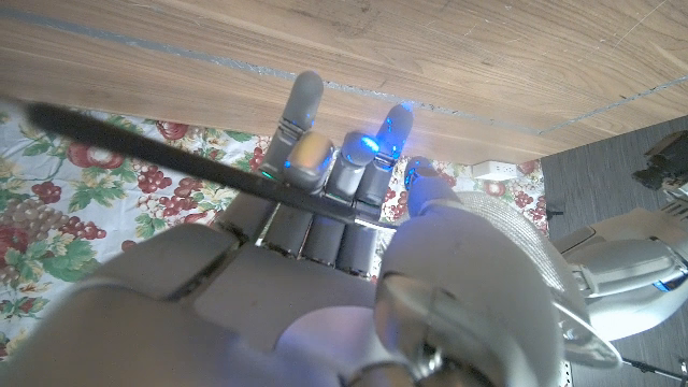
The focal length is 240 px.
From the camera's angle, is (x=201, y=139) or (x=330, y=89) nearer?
(x=330, y=89)

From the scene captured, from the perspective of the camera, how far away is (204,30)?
0.32m

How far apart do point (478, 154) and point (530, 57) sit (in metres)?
0.43

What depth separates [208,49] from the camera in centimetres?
35.2

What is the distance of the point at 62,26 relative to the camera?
0.31 meters

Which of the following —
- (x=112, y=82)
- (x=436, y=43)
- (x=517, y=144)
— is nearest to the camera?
(x=436, y=43)

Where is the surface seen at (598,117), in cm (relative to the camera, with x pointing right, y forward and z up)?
(57.3, 55.2, 17.9)

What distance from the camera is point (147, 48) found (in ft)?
1.14

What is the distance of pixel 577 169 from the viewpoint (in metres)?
1.63

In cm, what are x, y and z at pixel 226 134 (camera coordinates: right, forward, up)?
(-30.6, 60.3, 15.6)

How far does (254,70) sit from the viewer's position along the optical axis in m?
0.39

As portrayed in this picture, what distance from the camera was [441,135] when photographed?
0.64 meters

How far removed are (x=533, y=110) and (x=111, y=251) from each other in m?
0.94

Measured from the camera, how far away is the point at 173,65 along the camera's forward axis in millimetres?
381

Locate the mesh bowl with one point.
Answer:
(519,238)

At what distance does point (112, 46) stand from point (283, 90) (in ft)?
0.79

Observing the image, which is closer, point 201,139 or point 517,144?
point 201,139

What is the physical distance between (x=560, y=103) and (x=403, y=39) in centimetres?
39.8
